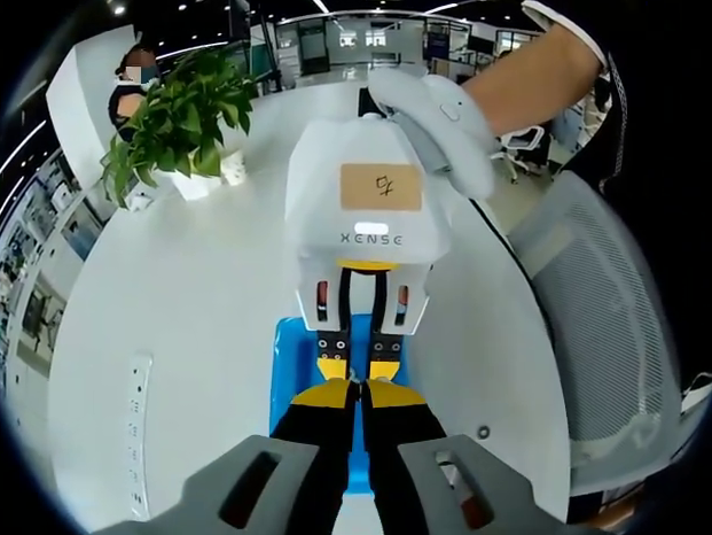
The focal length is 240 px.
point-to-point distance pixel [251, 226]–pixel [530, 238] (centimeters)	47.8
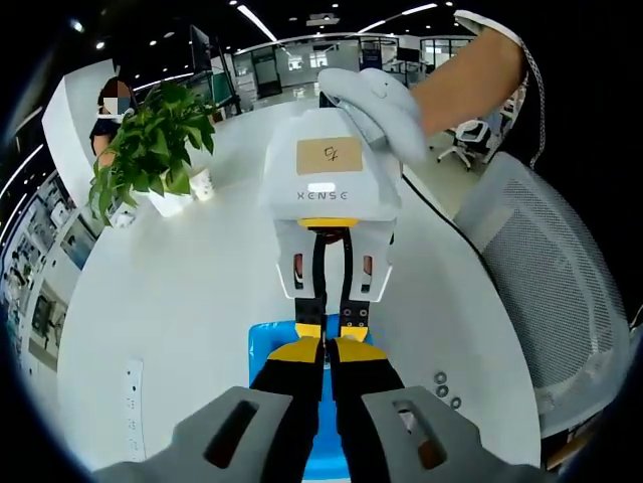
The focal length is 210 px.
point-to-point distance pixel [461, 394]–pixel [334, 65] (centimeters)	621.2
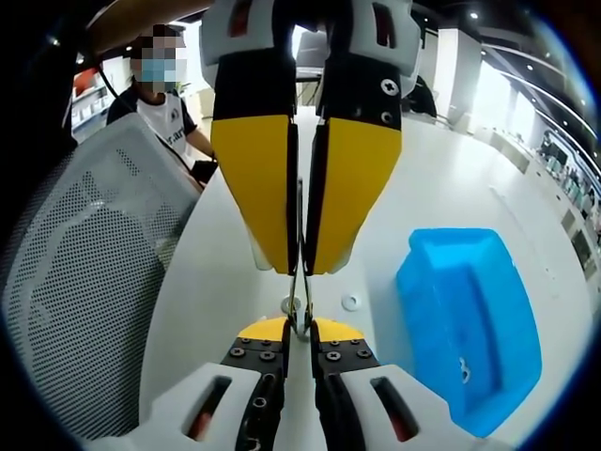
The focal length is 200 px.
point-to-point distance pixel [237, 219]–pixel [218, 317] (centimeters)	11.1
